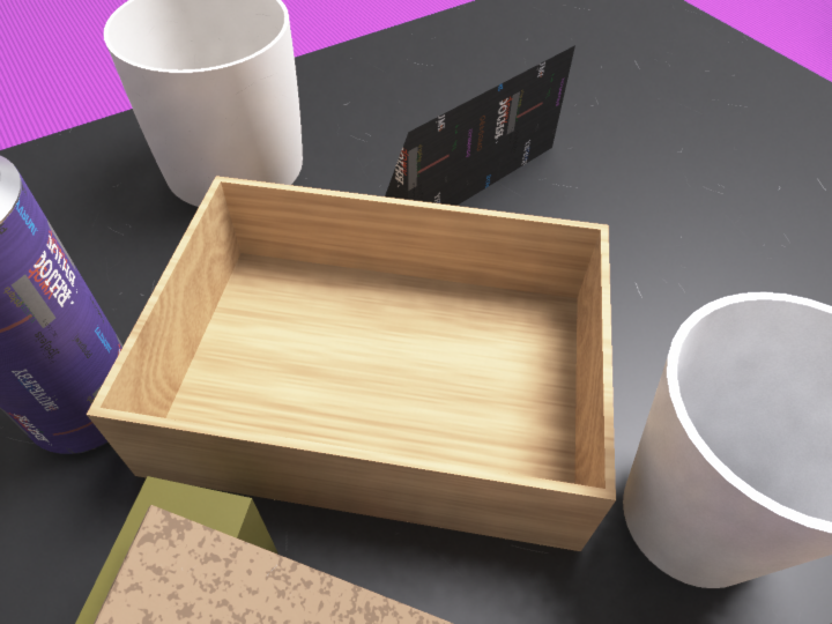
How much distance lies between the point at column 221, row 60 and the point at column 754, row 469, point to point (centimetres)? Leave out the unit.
37.6
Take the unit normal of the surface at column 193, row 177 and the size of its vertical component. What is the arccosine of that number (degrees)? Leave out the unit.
86
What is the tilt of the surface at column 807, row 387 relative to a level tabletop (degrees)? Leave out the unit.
82
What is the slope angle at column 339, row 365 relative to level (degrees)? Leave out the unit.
0
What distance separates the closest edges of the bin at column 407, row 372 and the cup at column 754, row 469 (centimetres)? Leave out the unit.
1.1
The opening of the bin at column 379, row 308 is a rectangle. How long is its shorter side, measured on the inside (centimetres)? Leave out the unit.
13.1
